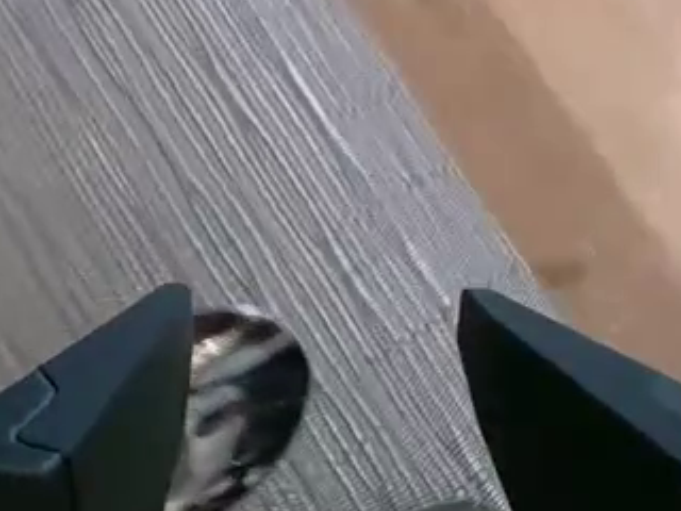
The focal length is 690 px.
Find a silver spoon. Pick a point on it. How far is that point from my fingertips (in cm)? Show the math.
Where the fingertips would meet: at (330, 316), depth ≈ 10.9 cm
Silver spoon: at (250, 365), depth ≈ 15.0 cm
Forward = object depth - fingertip depth = 15.0 - 10.9 = 4.1 cm
Right of the fingertips ≈ -1.3 cm
Down from the fingertips ≈ 1.8 cm
Total distance = √(forward² + right² + down²) = √(4.1² + (-1.3)² + 1.8²) = 4.7 cm
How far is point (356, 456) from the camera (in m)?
0.152
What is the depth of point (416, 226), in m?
0.168
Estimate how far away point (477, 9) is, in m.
0.194
